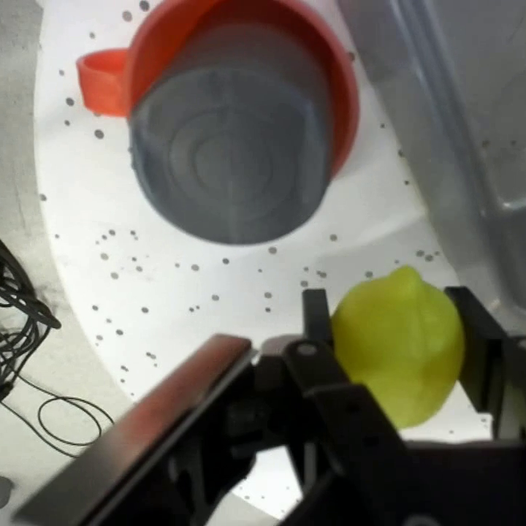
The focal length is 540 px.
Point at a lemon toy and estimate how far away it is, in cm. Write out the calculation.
Location: (397, 351)
Endpoints: (353, 287), (450, 393)
Size in the image = √((450 - 353)² + (393 - 287)²) = 144 px
True size ≈ 3.9 cm
Distance = focal length × true size / size in the image = 540 × 3.9 / 144 = 14.6 cm
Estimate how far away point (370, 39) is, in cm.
15.0
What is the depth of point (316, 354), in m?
0.122
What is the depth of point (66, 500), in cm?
8.0
